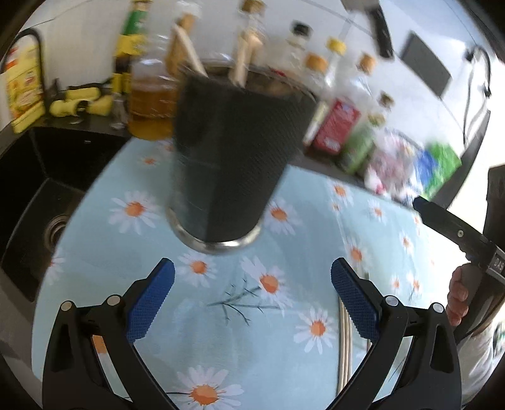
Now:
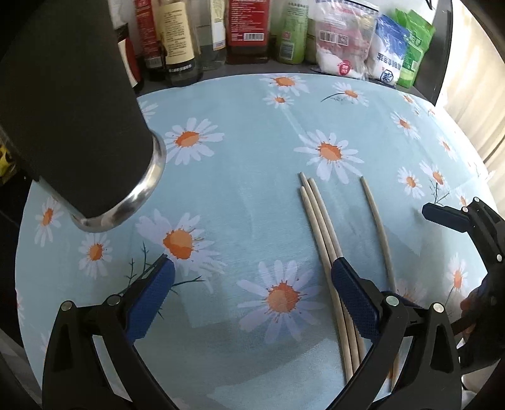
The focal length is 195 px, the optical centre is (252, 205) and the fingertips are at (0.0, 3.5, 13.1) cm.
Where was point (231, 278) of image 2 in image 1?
[296, 311]
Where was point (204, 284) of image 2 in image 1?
[280, 311]
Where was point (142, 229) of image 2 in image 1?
[245, 266]
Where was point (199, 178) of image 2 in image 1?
[285, 247]
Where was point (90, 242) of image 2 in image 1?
[194, 258]
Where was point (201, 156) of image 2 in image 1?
[288, 232]
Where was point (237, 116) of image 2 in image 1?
[310, 210]
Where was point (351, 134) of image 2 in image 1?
[370, 243]
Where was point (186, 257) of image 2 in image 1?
[272, 292]
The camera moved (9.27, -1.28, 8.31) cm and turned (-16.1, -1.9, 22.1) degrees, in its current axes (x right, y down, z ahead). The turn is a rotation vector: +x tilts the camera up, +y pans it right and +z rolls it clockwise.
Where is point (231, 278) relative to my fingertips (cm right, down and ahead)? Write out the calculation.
In image 1: (296, 311)
Lens distortion: too large to triangulate
Estimated depth ≈ 11.4 cm
Right of the camera ≈ -1.3 cm
Down from the camera ≈ 4.5 cm
Offset = (right, down, depth) - fingertips = (-1.3, 4.5, 11.4) - (0.0, 3.5, 13.1) = (-1.3, 1.0, -1.7) cm
Between the fingers? yes
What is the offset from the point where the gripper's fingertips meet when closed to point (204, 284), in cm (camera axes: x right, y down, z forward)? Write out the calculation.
In image 1: (280, 311)
Lens distortion: too large to triangulate
Estimated depth ≈ 11.0 cm
Right of the camera ≈ -2.9 cm
Down from the camera ≈ 4.9 cm
Offset = (right, down, depth) - fingertips = (-2.9, 4.9, 11.0) - (0.0, 3.5, 13.1) = (-2.9, 1.4, -2.1) cm
Between the fingers? maybe
